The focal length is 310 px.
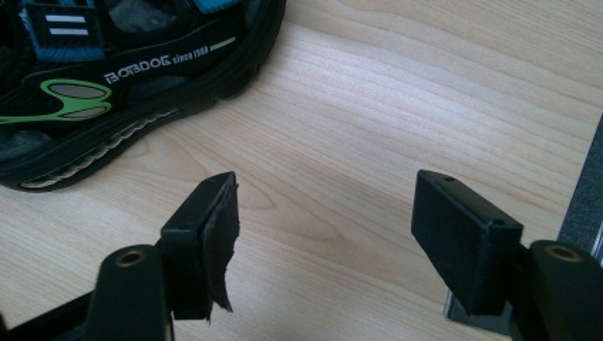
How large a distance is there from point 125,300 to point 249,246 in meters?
0.11

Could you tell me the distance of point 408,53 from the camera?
0.17 m

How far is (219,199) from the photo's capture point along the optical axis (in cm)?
8.5

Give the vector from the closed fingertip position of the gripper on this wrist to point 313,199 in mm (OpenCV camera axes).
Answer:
(-2, 7, 52)

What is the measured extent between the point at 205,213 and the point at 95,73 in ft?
0.28

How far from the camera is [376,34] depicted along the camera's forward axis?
0.17 metres

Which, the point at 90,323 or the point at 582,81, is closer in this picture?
the point at 90,323

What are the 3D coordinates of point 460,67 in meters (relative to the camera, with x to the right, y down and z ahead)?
(0.088, -0.058, 0.169)

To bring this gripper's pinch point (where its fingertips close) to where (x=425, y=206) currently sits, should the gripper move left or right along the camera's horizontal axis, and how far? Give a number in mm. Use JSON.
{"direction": "right", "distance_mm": 28}

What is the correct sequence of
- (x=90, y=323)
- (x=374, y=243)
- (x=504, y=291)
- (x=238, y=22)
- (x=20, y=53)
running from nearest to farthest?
(x=90, y=323) < (x=504, y=291) < (x=20, y=53) < (x=238, y=22) < (x=374, y=243)

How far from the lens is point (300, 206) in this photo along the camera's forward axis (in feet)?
0.54

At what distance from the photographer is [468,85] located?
16.8 centimetres

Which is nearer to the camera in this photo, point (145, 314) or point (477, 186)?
point (145, 314)

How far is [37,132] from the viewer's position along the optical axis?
0.14 m

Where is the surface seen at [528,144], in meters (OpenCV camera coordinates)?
(0.122, -0.015, 0.163)

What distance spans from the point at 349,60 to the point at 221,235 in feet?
0.43

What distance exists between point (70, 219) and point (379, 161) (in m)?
0.17

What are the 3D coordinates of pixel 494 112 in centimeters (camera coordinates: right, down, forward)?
(10.5, -3.2, 16.6)

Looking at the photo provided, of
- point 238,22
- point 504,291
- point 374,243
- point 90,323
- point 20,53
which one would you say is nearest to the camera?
point 90,323

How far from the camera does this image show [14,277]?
0.17 metres

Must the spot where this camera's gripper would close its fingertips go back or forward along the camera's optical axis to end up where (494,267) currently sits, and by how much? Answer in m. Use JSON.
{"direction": "back", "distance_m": 0.044}

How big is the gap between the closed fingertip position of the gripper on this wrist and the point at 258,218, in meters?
0.06

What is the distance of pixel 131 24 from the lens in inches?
6.04

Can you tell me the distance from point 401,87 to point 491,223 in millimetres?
119

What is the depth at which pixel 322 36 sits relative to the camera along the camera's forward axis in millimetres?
174

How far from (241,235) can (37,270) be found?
112 millimetres

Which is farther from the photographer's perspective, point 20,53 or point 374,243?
point 374,243
